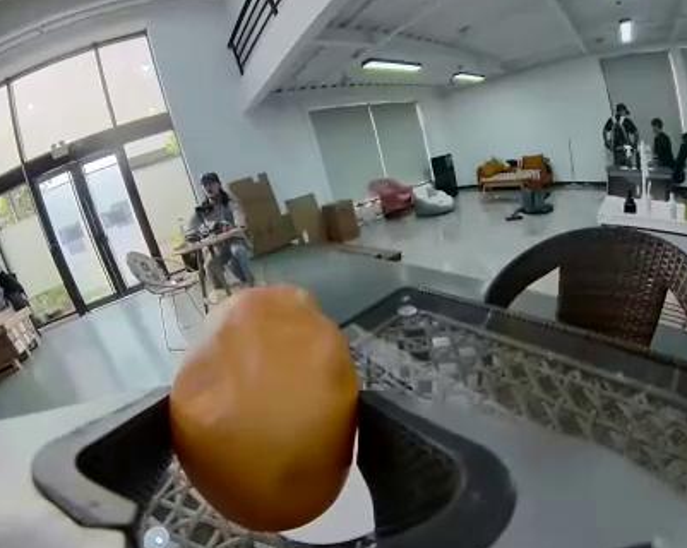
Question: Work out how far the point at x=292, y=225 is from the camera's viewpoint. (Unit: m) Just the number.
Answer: 4.21

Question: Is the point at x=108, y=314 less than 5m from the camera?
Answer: yes

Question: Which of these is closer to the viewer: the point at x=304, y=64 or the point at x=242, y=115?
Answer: point at x=304, y=64

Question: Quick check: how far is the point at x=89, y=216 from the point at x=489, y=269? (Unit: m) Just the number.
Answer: 5.16

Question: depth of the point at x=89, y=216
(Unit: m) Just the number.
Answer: 2.57

